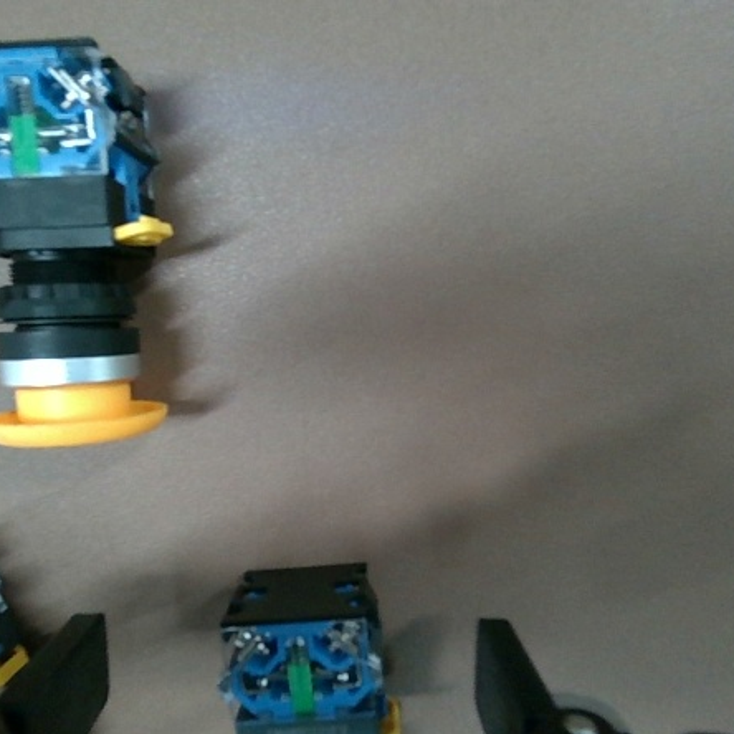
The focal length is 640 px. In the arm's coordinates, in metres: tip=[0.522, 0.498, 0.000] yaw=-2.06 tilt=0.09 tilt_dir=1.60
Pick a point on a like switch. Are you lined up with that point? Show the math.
Like switch: at (301, 686)
Spot straight below the gripper: (297, 632)
Offset right in the image ≈ 0.004 m
Offset up in the image ≈ -0.001 m
Image right, in the arm's axes = (cos(yaw), sin(yaw)) = (cos(-2.06), sin(-2.06)) = (-0.470, -0.883)
Image up, in the arm's axes = (-sin(yaw), cos(yaw)) = (0.883, -0.470)
Move = offset right × image right + offset up × image up = 0.004 × (-0.470, -0.883) + (-0.001) × (0.883, -0.470) = (-0.003, -0.003) m
Goal = tip + move = (0.522, 0.498) + (-0.003, -0.003) = (0.519, 0.495) m
Distance to move = √((-0.003)² + (-0.003)²) = 0.004 m
Lined up (within 0.02 m)? 0.004 < 0.02, so yes
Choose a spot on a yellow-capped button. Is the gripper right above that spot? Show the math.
Yellow-capped button: at (47, 247)
Spot straight below the gripper: (297, 632)
Offset right in the image ≈ -0.043 m
Offset up in the image ≈ 0.095 m
Image right, in the arm's axes = (cos(yaw), sin(yaw)) = (cos(-2.06), sin(-2.06)) = (-0.470, -0.883)
Image up, in the arm's axes = (-sin(yaw), cos(yaw)) = (0.883, -0.470)
Move = offset right × image right + offset up × image up = -0.043 × (-0.470, -0.883) + 0.095 × (0.883, -0.470) = (0.104, -0.007) m
Goal = tip + move = (0.522, 0.498) + (0.104, -0.007) = (0.626, 0.491) m
Distance to move = √(0.104² + (-0.007)²) = 0.104 m
Lined up (within 0.02 m)? 0.104 ≥ 0.02, so no
